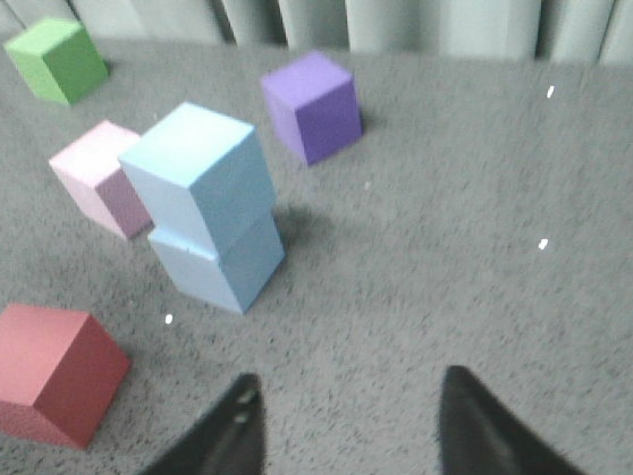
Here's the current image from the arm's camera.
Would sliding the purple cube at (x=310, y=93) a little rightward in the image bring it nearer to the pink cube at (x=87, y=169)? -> no
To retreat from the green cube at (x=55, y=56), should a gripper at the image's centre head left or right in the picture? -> right
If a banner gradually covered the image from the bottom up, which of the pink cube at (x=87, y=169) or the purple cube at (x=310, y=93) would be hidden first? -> the pink cube
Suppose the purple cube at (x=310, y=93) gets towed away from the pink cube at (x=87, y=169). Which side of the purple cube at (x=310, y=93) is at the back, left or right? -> left
